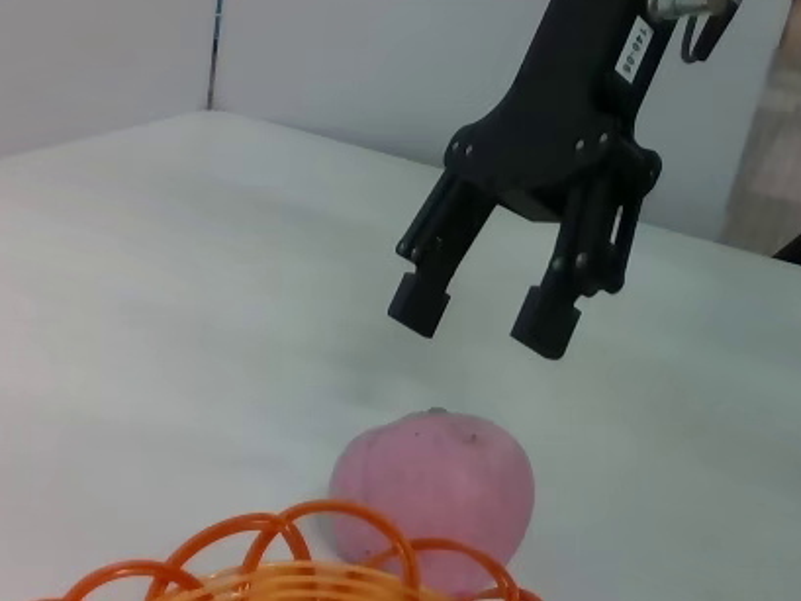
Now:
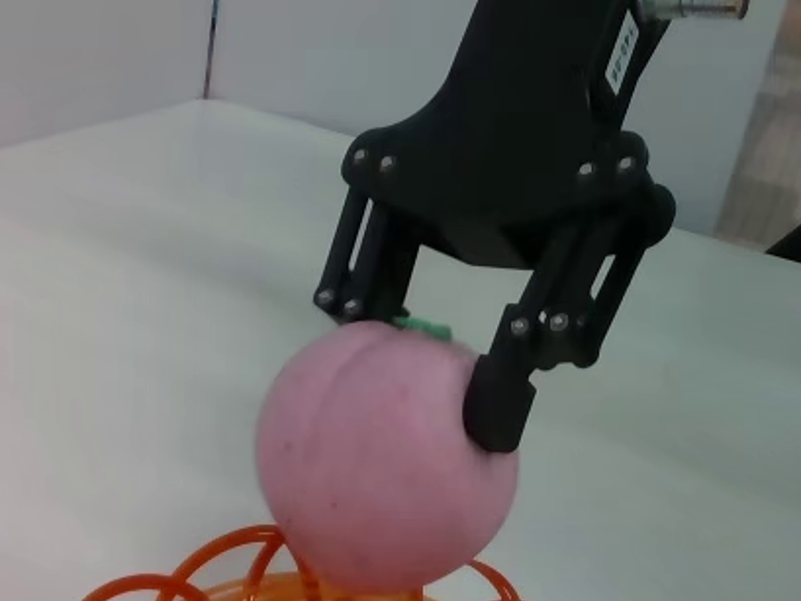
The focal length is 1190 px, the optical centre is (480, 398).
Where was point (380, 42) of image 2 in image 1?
[383, 52]
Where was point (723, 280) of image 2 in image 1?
[726, 284]
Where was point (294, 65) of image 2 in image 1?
[298, 76]
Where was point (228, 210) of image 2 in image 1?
[231, 217]
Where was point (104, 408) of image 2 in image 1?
[105, 407]
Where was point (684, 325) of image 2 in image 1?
[687, 328]
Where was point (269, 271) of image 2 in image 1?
[271, 275]
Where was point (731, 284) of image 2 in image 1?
[734, 288]
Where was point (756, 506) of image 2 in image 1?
[759, 502]
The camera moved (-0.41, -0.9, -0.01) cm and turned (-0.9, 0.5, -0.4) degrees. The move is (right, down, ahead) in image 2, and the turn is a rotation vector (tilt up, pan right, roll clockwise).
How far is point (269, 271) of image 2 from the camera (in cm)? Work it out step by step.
Match in image 1: (271, 275)
Lens distortion: small
With the camera's turn undone = (271, 275) rotated by (0.9, -0.5, 0.4) degrees = (261, 254)
Disparity in y = 254 − 271 = -17 px
Pixels from centre = 254 − 398 = -144 px
Depth = (focal length × move down − pixels from centre × move ahead) / disparity = (1190 × (-0.9) − (-144) × (-0.01)) / (-17) = (-1071 − 1.44) / (-17) = -1072.44 / (-17) = 63.1 cm
